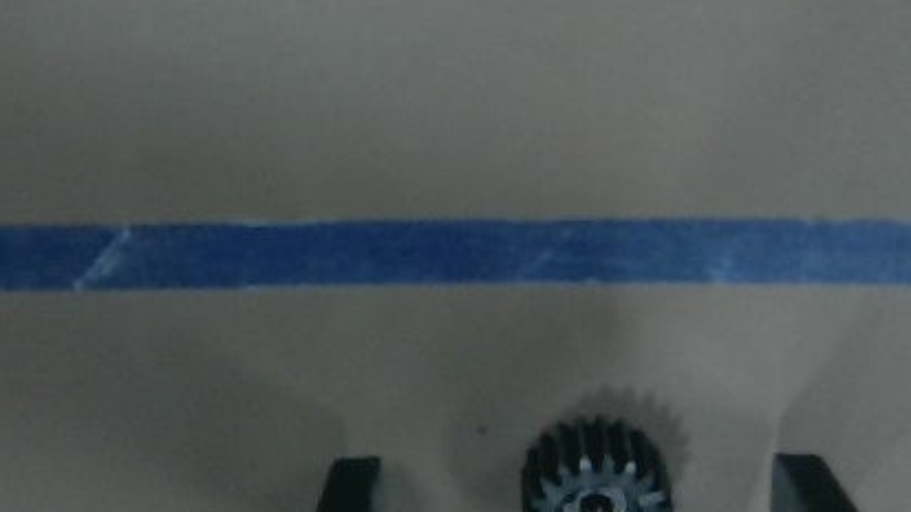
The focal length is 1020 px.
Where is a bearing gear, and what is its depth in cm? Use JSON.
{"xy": [594, 473], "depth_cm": 14.6}
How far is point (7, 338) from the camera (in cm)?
14.9
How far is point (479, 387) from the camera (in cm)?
15.1
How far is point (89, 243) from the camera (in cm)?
14.4
